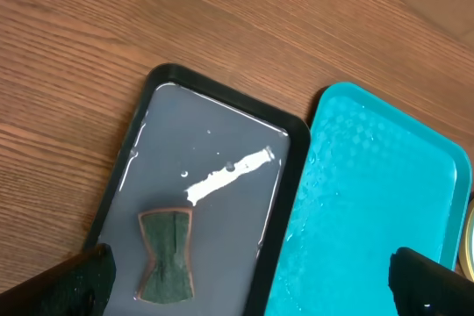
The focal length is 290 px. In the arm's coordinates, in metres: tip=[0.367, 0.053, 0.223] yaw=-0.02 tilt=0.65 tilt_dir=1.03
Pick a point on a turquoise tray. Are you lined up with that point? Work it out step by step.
Turquoise tray: at (375, 202)
Going straight down, the gripper lands at: (180, 210)
Offset right in the image ≈ 0.268 m
Offset up in the image ≈ 0.003 m
Image right, in the arm's axes = (cos(yaw), sin(yaw)) = (cos(-0.02), sin(-0.02)) = (1.000, -0.020)
Image up, in the arm's axes = (-sin(yaw), cos(yaw)) = (0.020, 1.000)
Move = offset right × image right + offset up × image up = 0.268 × (1.000, -0.020) + 0.003 × (0.020, 1.000) = (0.268, -0.002) m
Goal = tip + move = (0.367, 0.053) + (0.268, -0.002) = (0.635, 0.051) m
Length of the move = √(0.268² + (-0.002)²) = 0.268 m
Lined up (within 0.02 m)? 0.268 ≥ 0.02, so no
